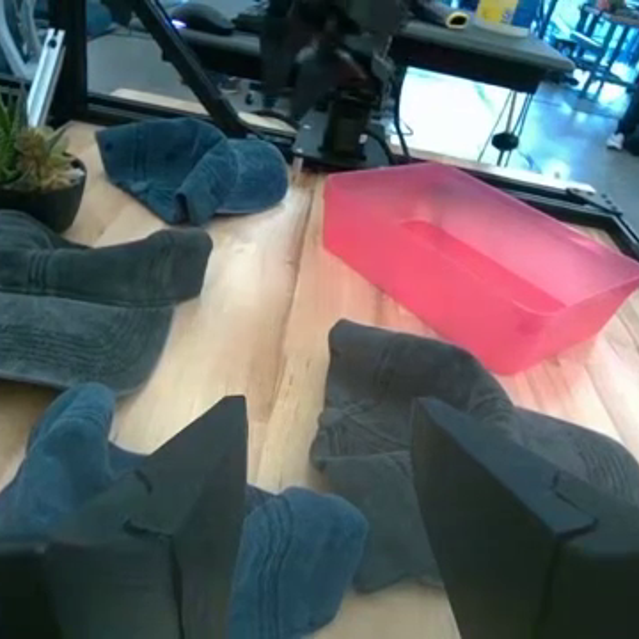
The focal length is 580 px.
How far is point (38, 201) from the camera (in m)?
0.465
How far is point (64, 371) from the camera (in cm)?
33.6
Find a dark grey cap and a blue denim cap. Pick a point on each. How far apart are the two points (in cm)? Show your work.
Dark grey cap: at (50, 311), depth ≈ 36.6 cm
Blue denim cap: at (201, 176), depth ≈ 57.2 cm
Offset across the image ≈ 15.3 cm
Depth offset = 57.2 − 36.6 = 20.6 cm
Straight-line distance = √(offset across the image² + depth offset²) = √(15.3² + 20.6²) = 25.7 cm
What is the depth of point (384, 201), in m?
0.627
